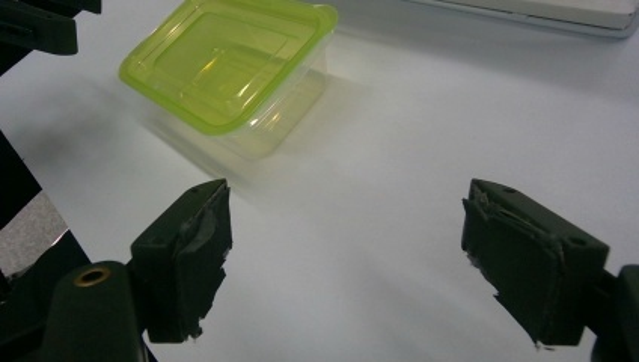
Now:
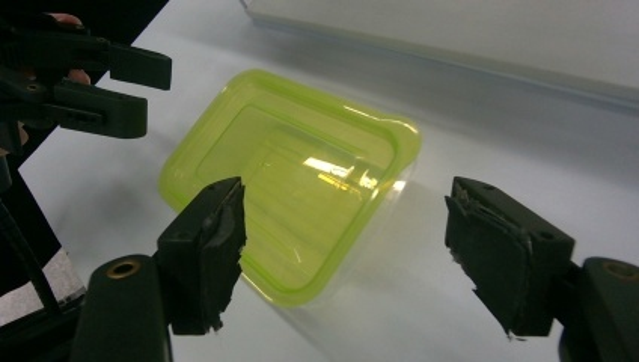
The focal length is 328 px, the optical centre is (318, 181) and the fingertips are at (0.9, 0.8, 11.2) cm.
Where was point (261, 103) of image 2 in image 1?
[218, 11]
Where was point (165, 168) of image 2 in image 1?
[127, 59]
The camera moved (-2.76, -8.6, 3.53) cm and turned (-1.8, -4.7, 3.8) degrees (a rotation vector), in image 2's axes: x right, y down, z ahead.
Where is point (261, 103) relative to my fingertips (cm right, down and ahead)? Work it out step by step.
In image 1: (218, 11)
Lens distortion: small
Without the rotation = (218, 11) rotated by (1.8, 4.7, -3.8) degrees = (234, 8)
Parallax in y = 8 - 103 = -95 px
Pixels from centre = 8 - 181 = -173 px
Depth = (focal length * move down - pixels from centre * move ahead) / parallax = (328 * (-8.6) - (-173) * 3.53) / (-95) = (-2820.8 - (-610.69)) / (-95) = -2210.11 / (-95) = 23.3 cm
Right of the camera = (x - centre x) * depth / focal length = (261 - 318) * 23.3 / 328 = -4.0 cm
Down from the camera = (y - centre y) * depth / focal length = (103 - 181) * 23.3 / 328 = -5.5 cm
Offset = (right, down, depth) - fingertips = (-4.0, -5.5, 23.3) - (0.9, 0.8, 11.2) = (-4.9, -6.3, 12.1) cm
Between the fingers? no
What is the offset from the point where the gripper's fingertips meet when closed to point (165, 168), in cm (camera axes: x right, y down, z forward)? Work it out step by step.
In image 1: (127, 59)
Lens distortion: small
Without the rotation = (127, 59) rotated by (1.8, 4.7, -3.8) degrees = (152, 64)
Parallax in y = 64 - 168 = -104 px
Pixels from centre = 64 - 181 = -117 px
Depth = (focal length * move down - pixels from centre * move ahead) / parallax = (328 * (-8.6) - (-117) * 3.53) / (-104) = (-2820.8 - (-413.01)) / (-104) = -2407.79 / (-104) = 23.2 cm
Right of the camera = (x - centre x) * depth / focal length = (165 - 318) * 23.2 / 328 = -10.8 cm
Down from the camera = (y - centre y) * depth / focal length = (168 - 181) * 23.2 / 328 = -0.9 cm
Offset = (right, down, depth) - fingertips = (-10.8, -0.9, 23.2) - (0.9, 0.8, 11.2) = (-11.7, -1.7, 12.0) cm
Between the fingers? no
